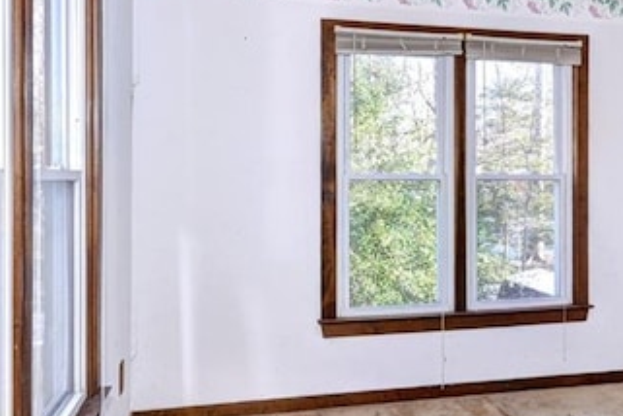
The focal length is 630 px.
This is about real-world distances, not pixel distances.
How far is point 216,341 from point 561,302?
1.99 metres

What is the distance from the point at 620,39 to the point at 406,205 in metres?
1.64

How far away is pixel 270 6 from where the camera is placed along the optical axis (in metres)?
3.29

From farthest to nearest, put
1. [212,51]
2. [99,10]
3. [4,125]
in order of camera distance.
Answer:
1. [212,51]
2. [99,10]
3. [4,125]

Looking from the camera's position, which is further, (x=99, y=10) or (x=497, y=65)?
(x=497, y=65)

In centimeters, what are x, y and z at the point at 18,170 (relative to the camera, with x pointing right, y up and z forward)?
(-65, 9, 150)

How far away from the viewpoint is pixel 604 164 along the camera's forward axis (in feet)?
11.7

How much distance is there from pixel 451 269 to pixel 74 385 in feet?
6.61

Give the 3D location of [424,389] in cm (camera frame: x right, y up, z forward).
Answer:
(63, -100, 346)

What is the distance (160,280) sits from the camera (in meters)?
3.27

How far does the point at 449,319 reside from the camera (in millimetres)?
3450

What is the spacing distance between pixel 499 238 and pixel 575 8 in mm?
1415

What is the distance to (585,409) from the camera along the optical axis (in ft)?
10.6

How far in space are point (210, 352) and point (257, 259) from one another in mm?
524

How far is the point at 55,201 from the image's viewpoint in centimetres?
206

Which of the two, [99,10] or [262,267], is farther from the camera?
[262,267]

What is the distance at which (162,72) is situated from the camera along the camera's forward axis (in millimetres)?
3234

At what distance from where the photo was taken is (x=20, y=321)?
4.97ft

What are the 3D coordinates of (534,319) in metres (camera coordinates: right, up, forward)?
(1.29, -0.64, 3.52)

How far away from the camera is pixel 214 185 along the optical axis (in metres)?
3.28

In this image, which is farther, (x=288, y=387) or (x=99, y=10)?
(x=288, y=387)

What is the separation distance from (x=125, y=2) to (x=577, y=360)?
308cm

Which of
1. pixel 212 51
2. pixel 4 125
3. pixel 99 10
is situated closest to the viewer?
pixel 4 125
